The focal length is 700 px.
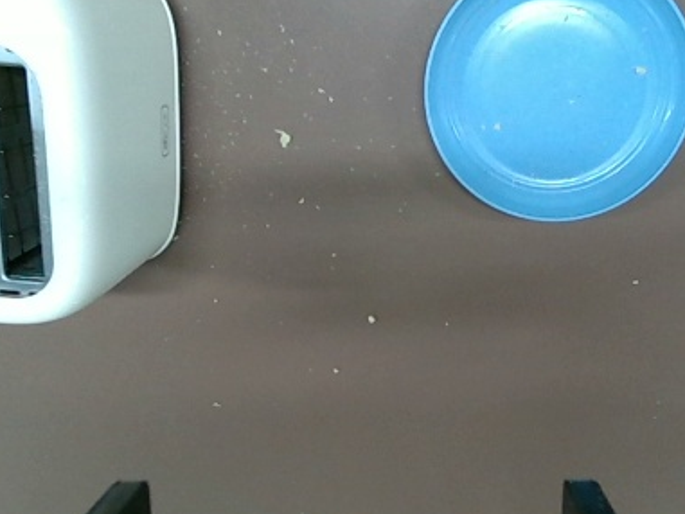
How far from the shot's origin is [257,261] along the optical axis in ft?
1.94

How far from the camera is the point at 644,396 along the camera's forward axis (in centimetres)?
58.9

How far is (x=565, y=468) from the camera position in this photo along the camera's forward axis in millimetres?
621

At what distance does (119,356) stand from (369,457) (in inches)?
9.45

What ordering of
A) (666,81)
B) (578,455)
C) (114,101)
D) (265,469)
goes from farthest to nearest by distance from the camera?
1. (265,469)
2. (578,455)
3. (666,81)
4. (114,101)

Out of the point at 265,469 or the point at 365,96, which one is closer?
the point at 365,96

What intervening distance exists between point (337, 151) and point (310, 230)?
0.07 meters

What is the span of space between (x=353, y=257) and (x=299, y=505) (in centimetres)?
25.3

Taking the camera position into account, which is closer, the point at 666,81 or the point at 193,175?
the point at 666,81

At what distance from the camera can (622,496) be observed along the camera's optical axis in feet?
2.04

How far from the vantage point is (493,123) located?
523 mm

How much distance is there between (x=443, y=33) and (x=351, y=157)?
0.12 metres

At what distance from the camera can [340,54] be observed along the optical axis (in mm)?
528

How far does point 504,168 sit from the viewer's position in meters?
0.53

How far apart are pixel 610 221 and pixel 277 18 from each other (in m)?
0.30

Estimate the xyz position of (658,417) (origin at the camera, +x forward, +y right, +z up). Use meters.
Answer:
(0.594, 0.278, -0.142)

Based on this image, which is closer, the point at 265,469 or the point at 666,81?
the point at 666,81

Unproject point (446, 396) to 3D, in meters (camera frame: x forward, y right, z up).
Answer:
(0.611, 0.092, -0.122)

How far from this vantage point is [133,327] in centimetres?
62.5

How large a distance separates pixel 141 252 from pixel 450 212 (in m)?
0.24

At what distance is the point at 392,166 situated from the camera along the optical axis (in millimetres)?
551

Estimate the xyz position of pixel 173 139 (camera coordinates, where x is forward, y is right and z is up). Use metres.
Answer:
(0.537, -0.127, 0.089)

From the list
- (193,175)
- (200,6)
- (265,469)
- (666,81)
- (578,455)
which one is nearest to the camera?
(666,81)
